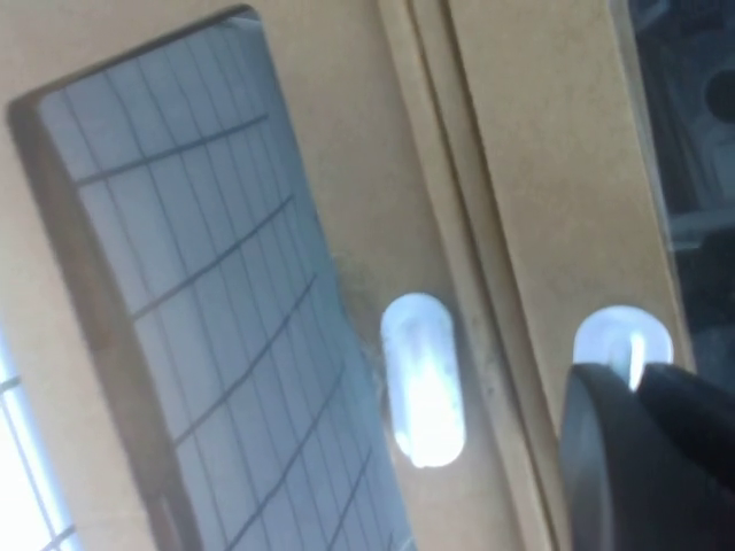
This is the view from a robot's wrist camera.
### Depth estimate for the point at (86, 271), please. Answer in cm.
Depth: 18.5 centimeters.

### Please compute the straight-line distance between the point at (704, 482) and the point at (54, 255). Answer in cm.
They're about 16.4 centimeters apart.

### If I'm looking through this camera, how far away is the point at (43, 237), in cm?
Estimated at 18.6 centimeters.

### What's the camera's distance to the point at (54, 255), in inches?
7.3 inches from the camera.

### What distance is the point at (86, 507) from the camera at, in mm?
200 millimeters or so.

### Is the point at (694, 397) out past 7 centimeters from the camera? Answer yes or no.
yes

